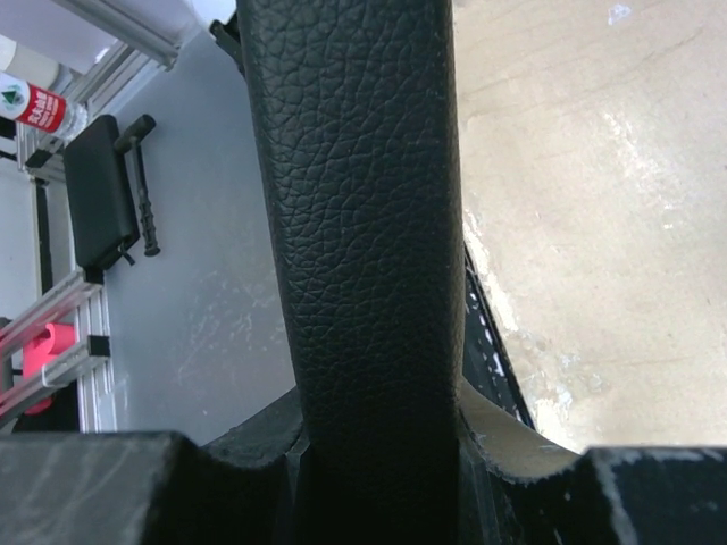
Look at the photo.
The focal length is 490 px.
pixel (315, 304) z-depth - 7 centimeters
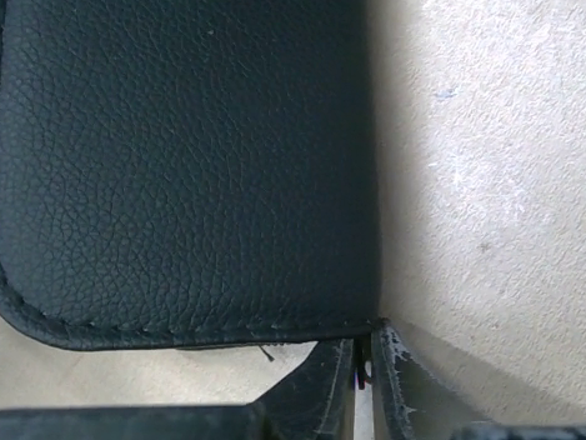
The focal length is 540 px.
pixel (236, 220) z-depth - 12 centimeters
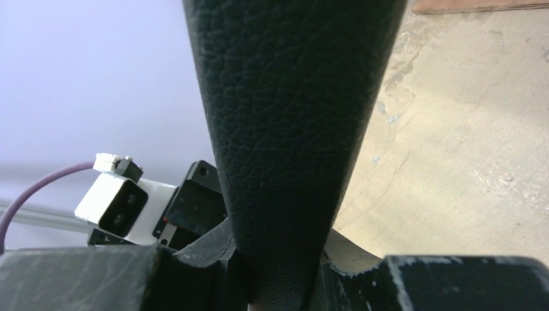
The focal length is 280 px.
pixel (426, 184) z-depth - 36 centimeters
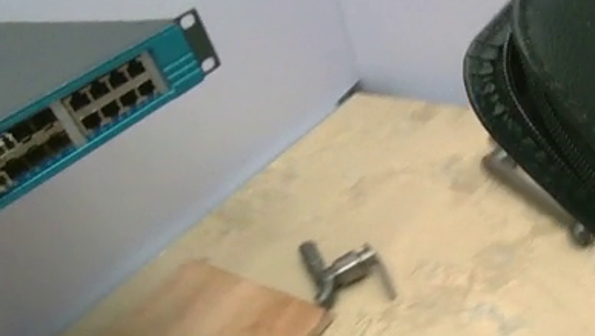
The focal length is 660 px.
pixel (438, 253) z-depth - 68 centimeters
